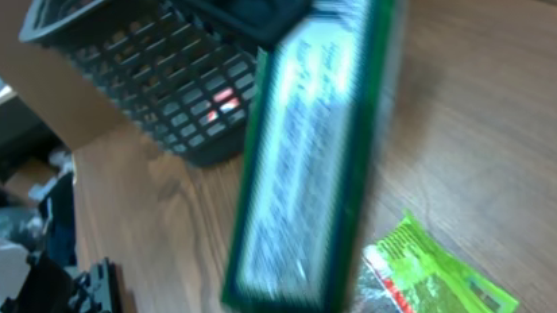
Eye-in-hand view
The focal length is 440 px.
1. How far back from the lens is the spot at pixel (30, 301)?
Roughly 0.398 metres
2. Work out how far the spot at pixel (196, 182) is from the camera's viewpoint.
Roughly 0.679 metres
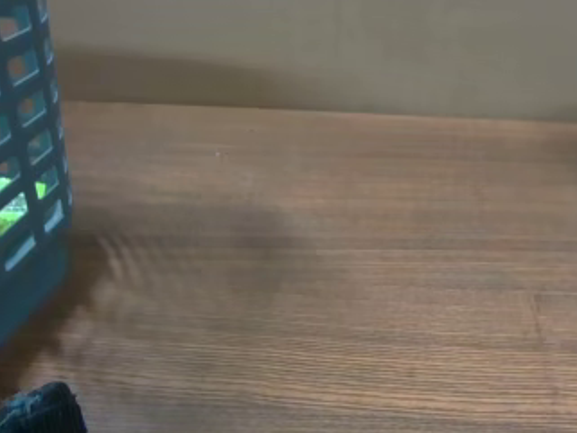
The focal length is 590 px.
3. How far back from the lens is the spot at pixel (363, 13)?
Roughly 0.564 metres
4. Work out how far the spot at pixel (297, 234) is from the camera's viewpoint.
Roughly 0.429 metres
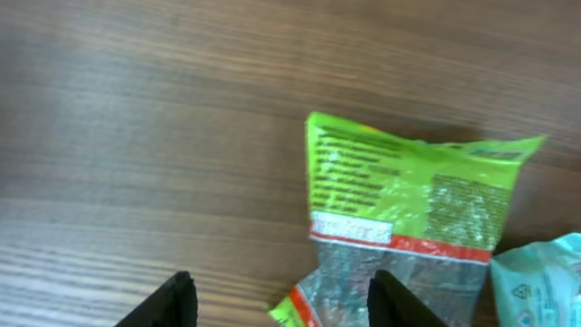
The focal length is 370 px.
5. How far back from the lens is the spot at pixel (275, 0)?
Roughly 0.218 metres
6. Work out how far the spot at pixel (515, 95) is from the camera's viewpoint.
Roughly 0.244 metres
